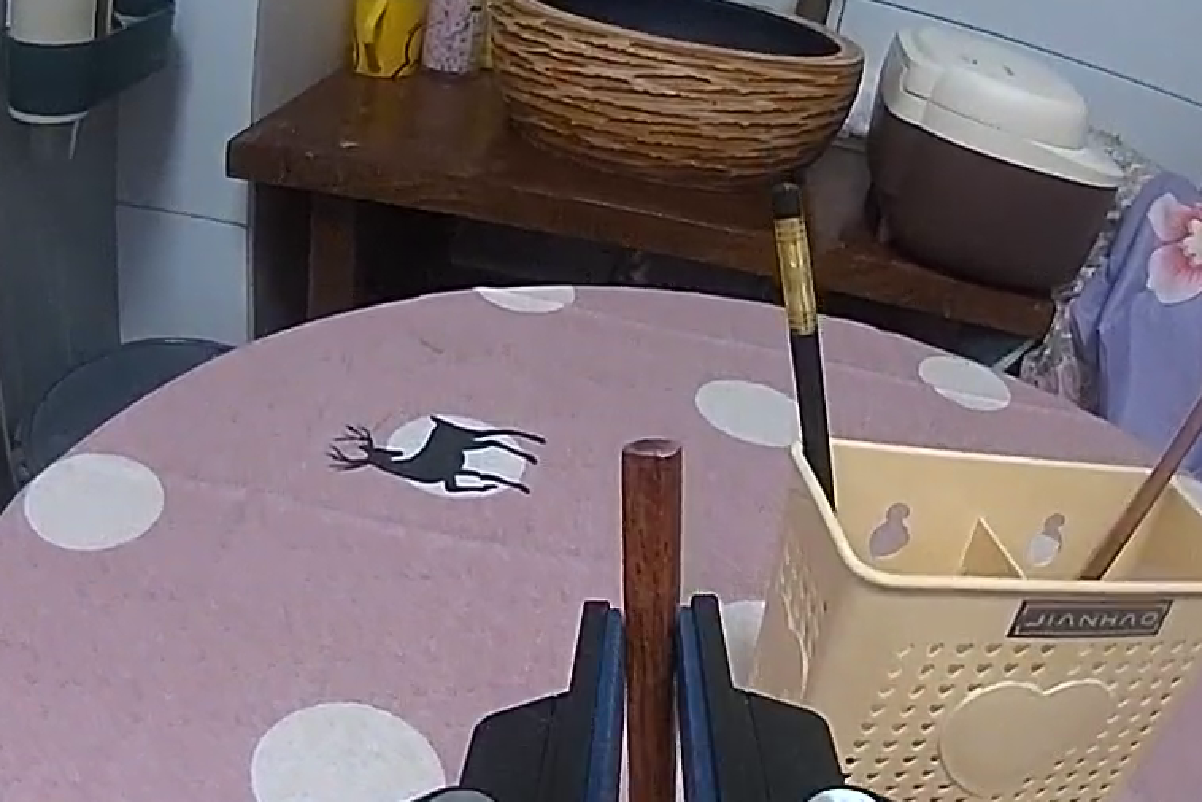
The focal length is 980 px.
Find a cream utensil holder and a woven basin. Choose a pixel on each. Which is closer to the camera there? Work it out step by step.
Cream utensil holder: at (983, 663), depth: about 24.2 cm
Woven basin: at (672, 77), depth: about 81.5 cm
Comparison: 24.2 < 81.5
Closer: cream utensil holder
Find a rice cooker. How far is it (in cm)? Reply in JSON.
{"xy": [983, 172], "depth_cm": 77.9}
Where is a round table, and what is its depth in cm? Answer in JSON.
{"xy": [265, 585], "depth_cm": 39.0}
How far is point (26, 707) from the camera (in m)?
0.300
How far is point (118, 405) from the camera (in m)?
0.872
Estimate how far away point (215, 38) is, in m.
0.845
